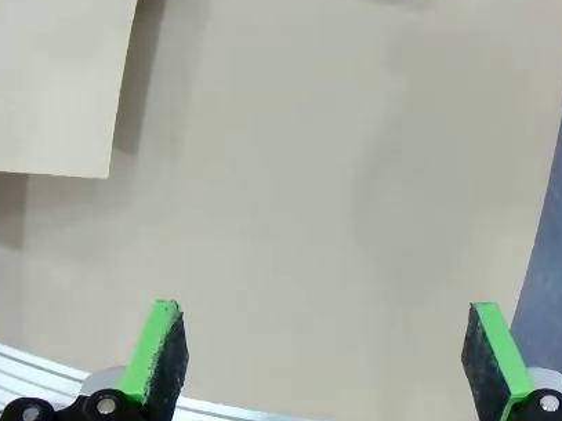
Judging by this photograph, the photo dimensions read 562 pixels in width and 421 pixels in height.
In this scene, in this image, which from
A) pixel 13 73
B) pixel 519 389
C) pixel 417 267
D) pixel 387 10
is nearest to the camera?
pixel 519 389

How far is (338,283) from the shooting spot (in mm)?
410

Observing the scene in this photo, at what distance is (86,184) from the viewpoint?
1.344 feet

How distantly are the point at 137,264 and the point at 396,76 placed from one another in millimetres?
268

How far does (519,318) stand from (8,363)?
129.0 cm

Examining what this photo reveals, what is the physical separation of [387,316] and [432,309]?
40mm

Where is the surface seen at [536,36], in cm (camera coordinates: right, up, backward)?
(21.0, 14.5, -35.7)

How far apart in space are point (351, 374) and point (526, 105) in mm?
279

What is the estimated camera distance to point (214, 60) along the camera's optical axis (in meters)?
0.381

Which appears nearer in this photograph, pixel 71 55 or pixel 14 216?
pixel 71 55

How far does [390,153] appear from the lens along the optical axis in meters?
0.386

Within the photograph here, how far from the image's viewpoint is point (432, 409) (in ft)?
1.403

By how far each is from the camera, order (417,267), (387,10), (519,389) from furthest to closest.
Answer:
(417,267) → (387,10) → (519,389)

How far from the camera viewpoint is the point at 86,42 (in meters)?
0.334

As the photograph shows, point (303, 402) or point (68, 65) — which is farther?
point (303, 402)

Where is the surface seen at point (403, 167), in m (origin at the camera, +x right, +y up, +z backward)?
(0.098, 0.034, -0.387)

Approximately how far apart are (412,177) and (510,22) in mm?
154

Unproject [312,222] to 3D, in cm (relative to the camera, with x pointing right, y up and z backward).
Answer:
(2.5, -1.0, -40.1)

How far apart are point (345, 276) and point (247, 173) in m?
0.117

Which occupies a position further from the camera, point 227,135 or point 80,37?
point 227,135

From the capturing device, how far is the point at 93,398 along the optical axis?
9.7 cm

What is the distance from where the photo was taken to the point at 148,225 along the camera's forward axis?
16.24 inches

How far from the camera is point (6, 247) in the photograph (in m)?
0.429
